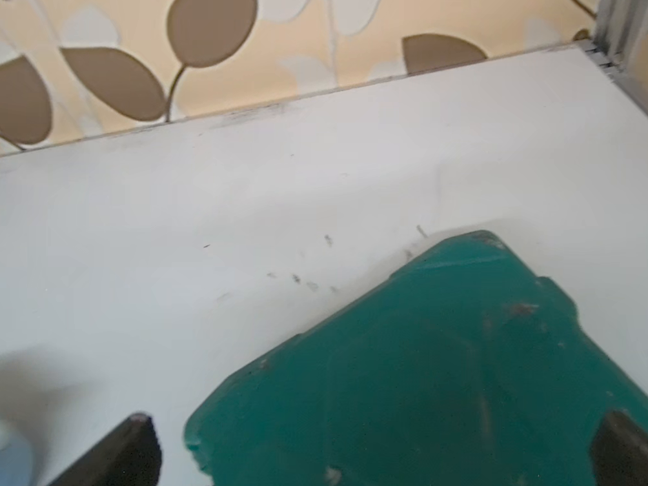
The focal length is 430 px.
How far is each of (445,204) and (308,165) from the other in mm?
134

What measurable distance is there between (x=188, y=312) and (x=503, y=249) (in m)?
0.224

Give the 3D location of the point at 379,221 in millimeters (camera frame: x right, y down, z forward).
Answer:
(47, -18, 347)

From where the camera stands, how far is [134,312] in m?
0.342

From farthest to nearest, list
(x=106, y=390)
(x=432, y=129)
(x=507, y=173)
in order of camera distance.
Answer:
(x=432, y=129) > (x=507, y=173) > (x=106, y=390)

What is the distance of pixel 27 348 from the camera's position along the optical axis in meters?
0.343

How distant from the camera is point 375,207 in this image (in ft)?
1.172

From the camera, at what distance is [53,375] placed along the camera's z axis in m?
0.323

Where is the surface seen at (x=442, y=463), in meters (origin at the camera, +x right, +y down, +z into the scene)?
(0.053, 0.088, 0.195)

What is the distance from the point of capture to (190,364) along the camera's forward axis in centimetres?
30.7

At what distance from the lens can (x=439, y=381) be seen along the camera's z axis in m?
0.215

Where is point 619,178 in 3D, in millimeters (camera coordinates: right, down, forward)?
(243, -50, 330)

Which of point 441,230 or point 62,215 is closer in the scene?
point 441,230

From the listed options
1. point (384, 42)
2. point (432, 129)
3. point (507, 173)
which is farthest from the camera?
point (384, 42)

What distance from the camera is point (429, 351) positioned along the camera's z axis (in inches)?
8.78

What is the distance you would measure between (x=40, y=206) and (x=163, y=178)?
0.386ft

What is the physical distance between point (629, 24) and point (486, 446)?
403 mm

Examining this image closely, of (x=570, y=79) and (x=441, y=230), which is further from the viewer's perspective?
(x=570, y=79)

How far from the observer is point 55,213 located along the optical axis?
1.420 ft

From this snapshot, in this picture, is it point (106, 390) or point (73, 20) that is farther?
point (73, 20)

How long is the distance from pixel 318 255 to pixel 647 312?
0.738ft

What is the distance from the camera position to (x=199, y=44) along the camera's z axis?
1.458 ft

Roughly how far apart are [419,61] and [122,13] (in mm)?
317
